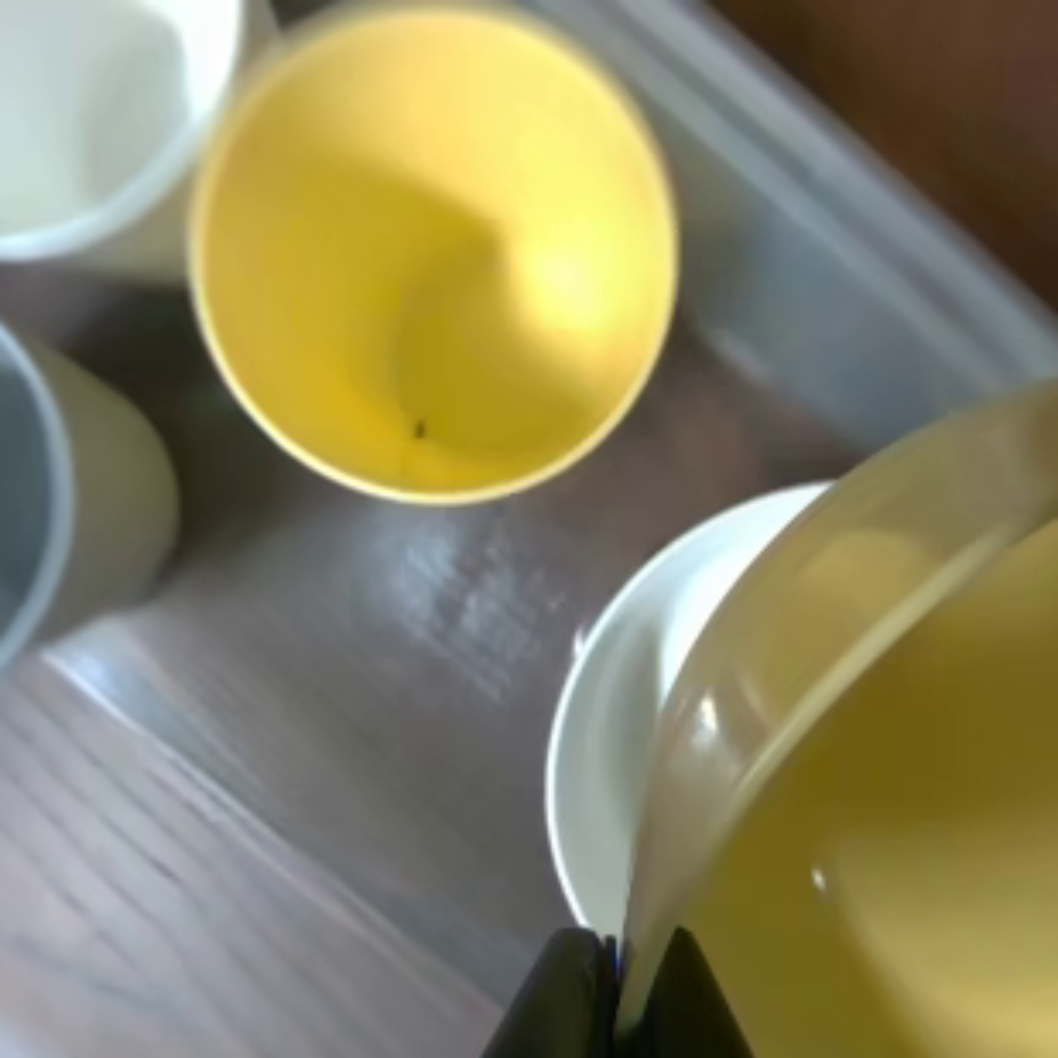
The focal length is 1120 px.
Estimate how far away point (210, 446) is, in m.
0.26
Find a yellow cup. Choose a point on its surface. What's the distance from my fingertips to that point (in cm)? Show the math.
Where the fingertips would meet: at (607, 1020), depth: about 9.5 cm
Yellow cup: at (433, 200), depth: about 23.2 cm
Ahead = object depth - fingertip depth = 23.2 - 9.5 = 13.7 cm
Right of the fingertips: about -3.7 cm
Down from the fingertips: about -12.1 cm
Total distance = sqrt(ahead^2 + right^2 + down^2) = sqrt(13.7^2 + (-3.7)^2 + (-12.1)^2) = 18.6 cm
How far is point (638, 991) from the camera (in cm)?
8.1
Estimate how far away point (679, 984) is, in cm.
8.2
